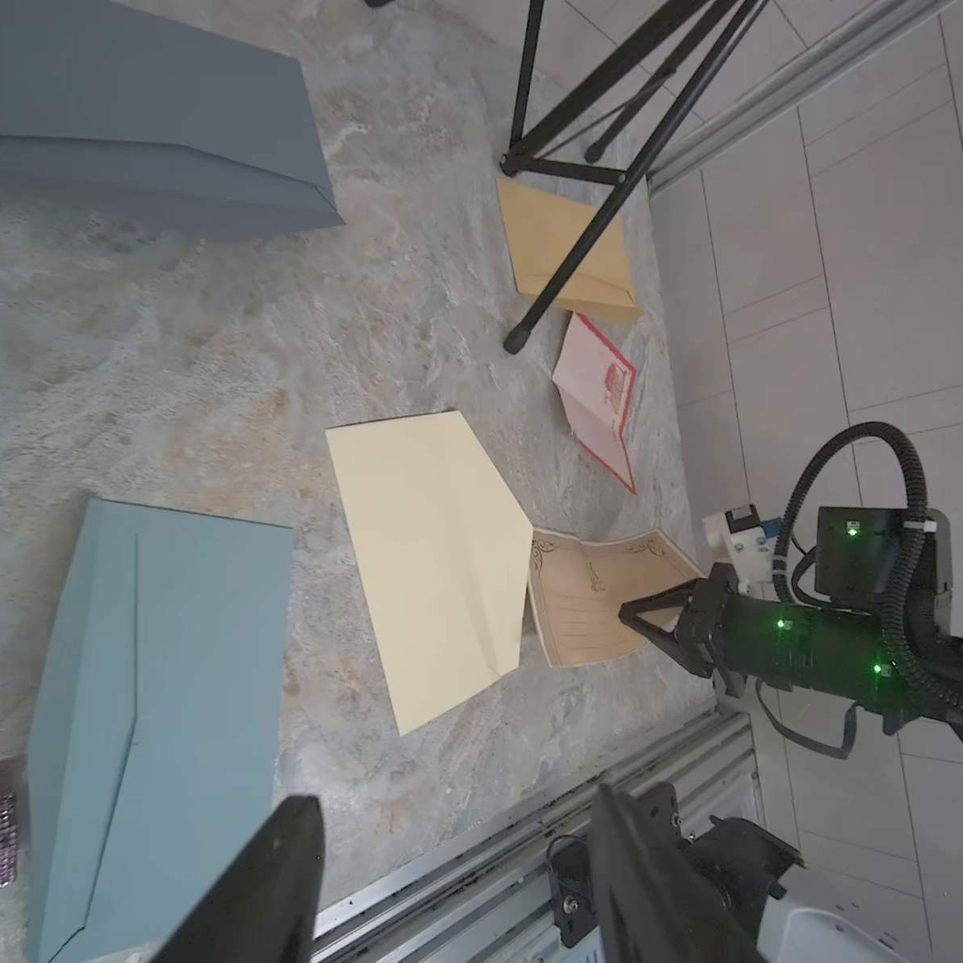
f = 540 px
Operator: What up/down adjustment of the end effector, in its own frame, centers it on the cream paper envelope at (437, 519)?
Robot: 12.0 cm down
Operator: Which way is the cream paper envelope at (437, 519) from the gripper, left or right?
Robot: left
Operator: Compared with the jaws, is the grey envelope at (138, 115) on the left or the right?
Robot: left
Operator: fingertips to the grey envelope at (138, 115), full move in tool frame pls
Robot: 19.8 cm left, then 14.0 cm up, then 33.4 cm forward
